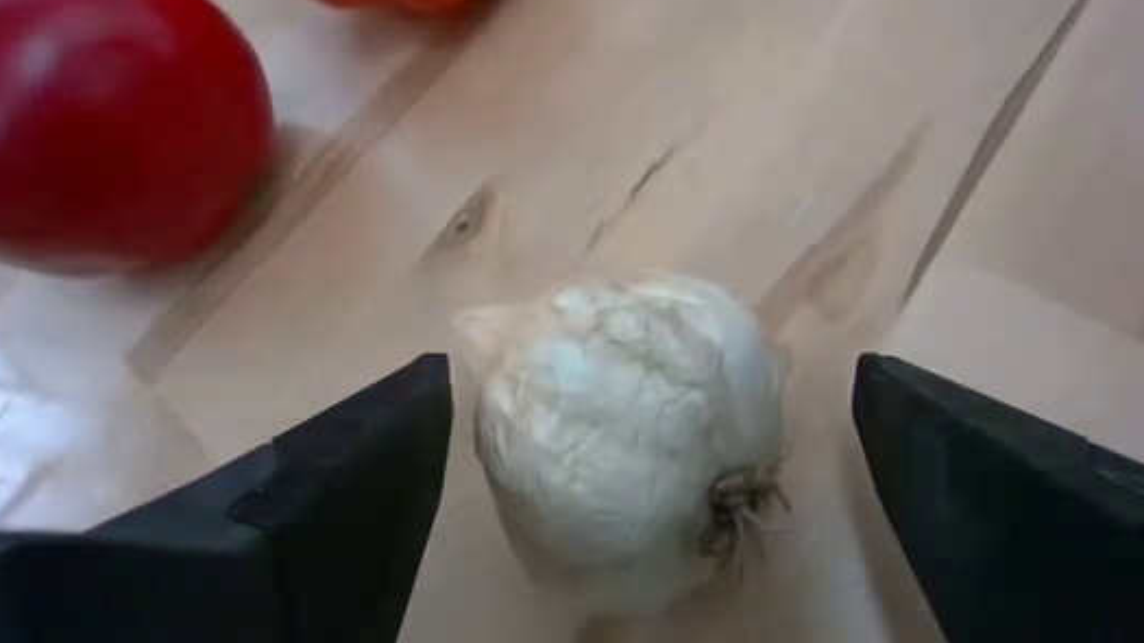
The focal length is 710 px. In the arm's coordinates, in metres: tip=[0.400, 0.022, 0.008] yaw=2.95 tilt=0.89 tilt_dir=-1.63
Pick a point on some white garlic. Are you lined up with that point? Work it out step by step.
White garlic: at (626, 421)
Where the gripper would land if it went straight down: (657, 382)
Offset right in the image: about -0.002 m
Offset up in the image: about -0.013 m
Image right, in the arm's axes = (cos(yaw), sin(yaw)) = (cos(2.95), sin(2.95)) = (-0.982, 0.190)
Image up, in the arm's axes = (-sin(yaw), cos(yaw)) = (-0.190, -0.982)
Move = offset right * image right + offset up * image up = -0.002 * (-0.982, 0.190) + (-0.013) * (-0.190, -0.982) = (0.004, 0.012) m
Target = tip + move = (0.400, 0.022) + (0.004, 0.012) = (0.404, 0.034) m
Length of the move = sqrt(0.004^2 + 0.012^2) = 0.013 m
Lined up (within 0.02 m)? 0.013 < 0.02, so yes
